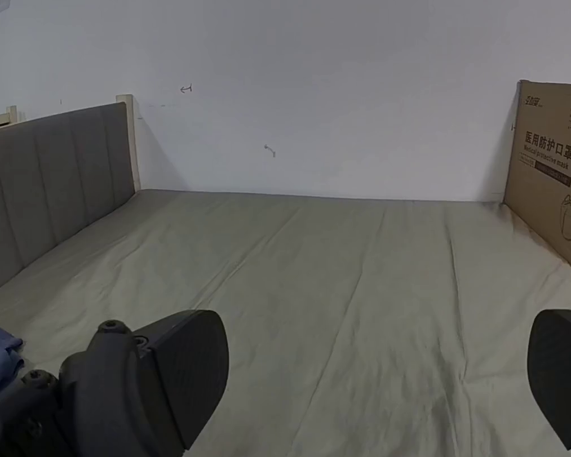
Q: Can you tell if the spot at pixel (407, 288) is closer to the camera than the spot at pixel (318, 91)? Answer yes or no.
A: yes
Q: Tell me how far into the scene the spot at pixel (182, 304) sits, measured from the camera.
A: It's about 0.636 meters away.
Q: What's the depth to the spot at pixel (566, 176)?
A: Depth: 0.646 meters.
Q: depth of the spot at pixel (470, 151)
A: It's roughly 1.004 meters from the lens.
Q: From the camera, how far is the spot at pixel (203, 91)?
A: I'd estimate 1.099 meters.
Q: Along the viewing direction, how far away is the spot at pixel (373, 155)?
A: About 1.081 meters from the camera.
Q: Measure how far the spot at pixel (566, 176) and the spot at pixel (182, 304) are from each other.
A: approx 1.026 meters
